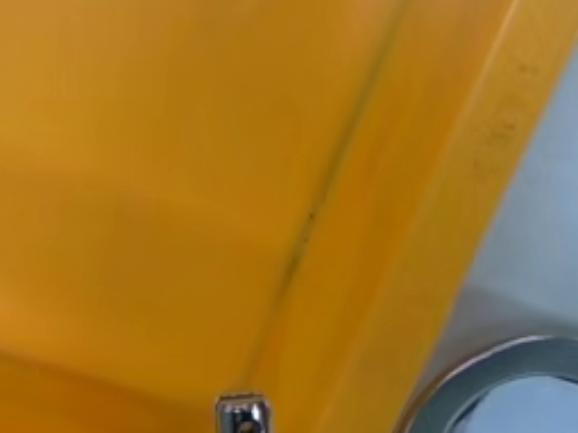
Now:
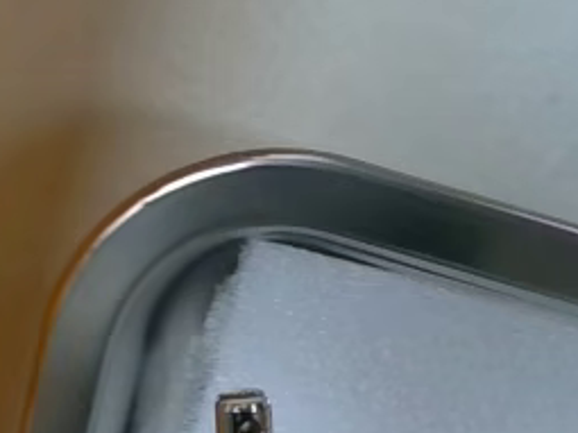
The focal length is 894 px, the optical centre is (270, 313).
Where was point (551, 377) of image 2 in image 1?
out of view
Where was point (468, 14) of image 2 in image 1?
out of view
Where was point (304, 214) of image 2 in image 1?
[569, 363]
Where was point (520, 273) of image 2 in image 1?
out of view
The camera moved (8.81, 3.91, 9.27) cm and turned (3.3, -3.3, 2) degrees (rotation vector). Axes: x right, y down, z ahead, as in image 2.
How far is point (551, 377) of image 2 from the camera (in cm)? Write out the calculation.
Same point in image 1: out of view, so can't triangulate
Estimated depth ≈ 17.5 cm
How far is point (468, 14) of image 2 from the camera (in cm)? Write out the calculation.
Same point in image 1: out of view, so can't triangulate
Estimated depth ≈ 15.8 cm
